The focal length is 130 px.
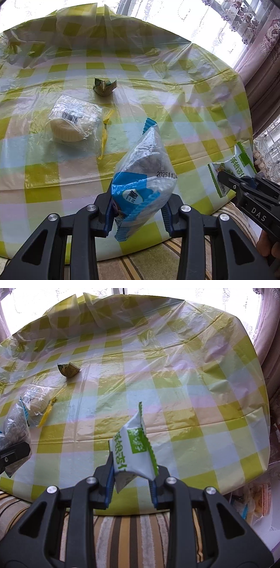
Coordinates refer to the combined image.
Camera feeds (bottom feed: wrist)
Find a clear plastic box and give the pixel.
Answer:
(276,503)

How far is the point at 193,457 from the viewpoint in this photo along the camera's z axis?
0.573ft

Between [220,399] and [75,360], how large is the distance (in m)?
0.388

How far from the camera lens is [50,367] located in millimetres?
314

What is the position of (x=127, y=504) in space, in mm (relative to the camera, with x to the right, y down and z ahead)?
(-14, 94, 144)

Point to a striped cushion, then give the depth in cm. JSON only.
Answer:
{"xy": [130, 535], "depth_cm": 10.4}

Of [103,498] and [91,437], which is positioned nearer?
[103,498]

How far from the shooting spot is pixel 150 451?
0.288 feet

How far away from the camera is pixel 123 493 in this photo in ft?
0.497

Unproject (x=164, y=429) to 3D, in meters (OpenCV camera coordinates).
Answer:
(0.037, 0.003, 0.198)

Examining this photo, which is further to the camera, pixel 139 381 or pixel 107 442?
pixel 139 381

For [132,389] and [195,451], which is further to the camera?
[132,389]

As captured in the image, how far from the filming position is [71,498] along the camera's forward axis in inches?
2.38

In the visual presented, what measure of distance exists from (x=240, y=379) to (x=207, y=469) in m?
0.199

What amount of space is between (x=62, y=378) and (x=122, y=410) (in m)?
0.195

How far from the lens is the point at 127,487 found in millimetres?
156

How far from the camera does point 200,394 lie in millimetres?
235

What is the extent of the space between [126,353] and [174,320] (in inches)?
8.48

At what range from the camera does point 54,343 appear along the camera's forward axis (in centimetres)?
37.9
